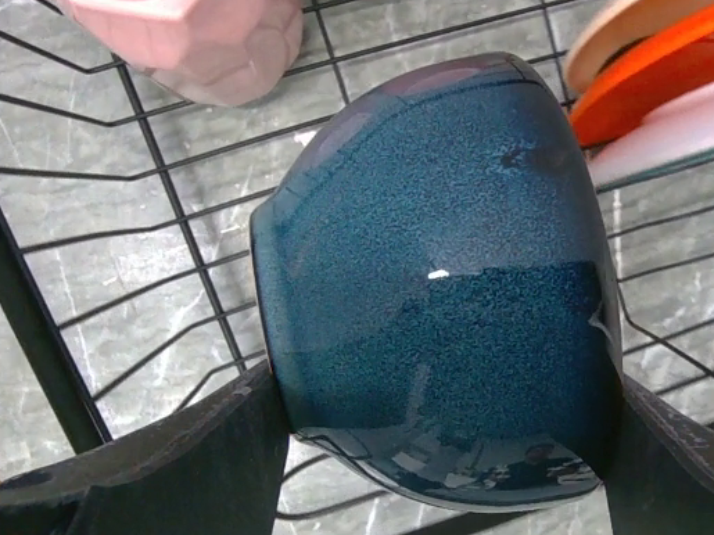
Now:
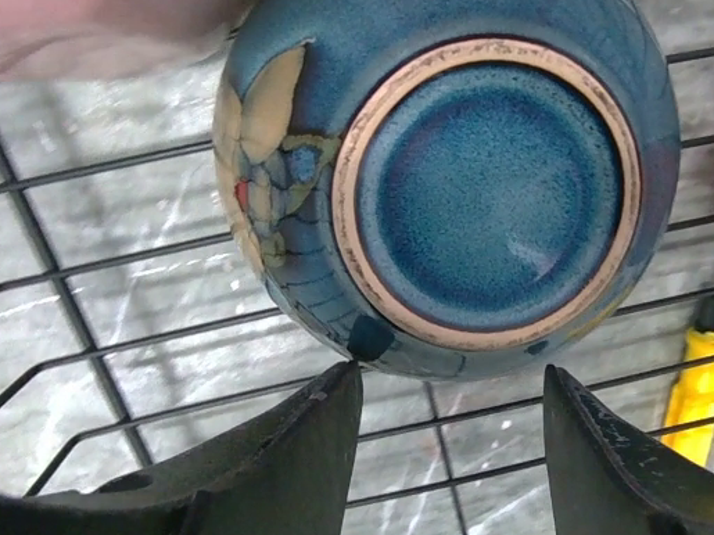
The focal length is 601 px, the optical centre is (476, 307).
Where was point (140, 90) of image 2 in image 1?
[225, 121]
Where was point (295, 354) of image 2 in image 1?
hidden
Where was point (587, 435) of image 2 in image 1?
on the gripper
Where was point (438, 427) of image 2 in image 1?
hidden
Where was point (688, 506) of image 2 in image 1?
on the gripper
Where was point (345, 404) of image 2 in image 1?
on the gripper
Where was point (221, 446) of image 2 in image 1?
on the gripper
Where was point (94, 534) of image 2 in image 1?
on the gripper
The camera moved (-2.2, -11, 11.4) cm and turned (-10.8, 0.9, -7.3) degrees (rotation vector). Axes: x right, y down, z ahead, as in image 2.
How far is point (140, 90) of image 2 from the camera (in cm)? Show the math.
In image 1: (225, 121)
Lens distortion: small
With the camera's turn undone = (225, 121) rotated by (10.8, -0.9, 7.3) degrees = (227, -49)
Parallax in y = -49 − 90 = -139 px
Pixels from centre = -49 − 307 = -356 px
Depth = (focal length × move down − pixels from centre × move ahead) ÷ parallax = (601 × (-11) − (-356) × 11.4) ÷ (-139) = (-6611 − (-4058.4)) ÷ (-139) = -2552.6 ÷ (-139) = 18.4 cm
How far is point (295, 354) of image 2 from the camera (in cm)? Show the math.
In image 1: hidden, so can't triangulate
Depth ≈ 21.6 cm
